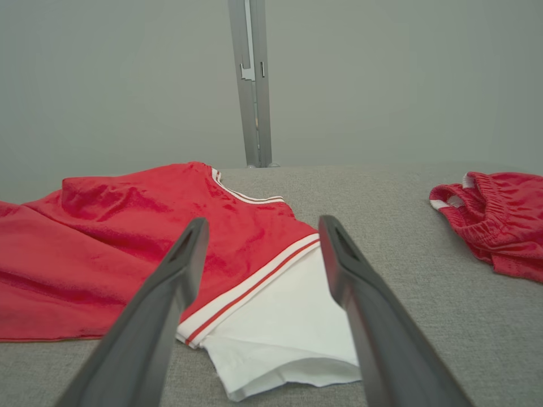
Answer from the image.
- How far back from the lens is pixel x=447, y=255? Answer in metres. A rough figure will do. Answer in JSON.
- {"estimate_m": 0.27}
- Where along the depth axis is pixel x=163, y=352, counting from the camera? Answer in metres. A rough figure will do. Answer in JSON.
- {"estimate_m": 0.07}
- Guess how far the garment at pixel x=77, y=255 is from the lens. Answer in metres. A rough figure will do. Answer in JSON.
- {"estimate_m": 0.25}
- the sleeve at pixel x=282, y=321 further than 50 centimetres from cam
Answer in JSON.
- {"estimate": false}
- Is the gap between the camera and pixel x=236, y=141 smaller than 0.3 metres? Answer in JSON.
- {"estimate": false}
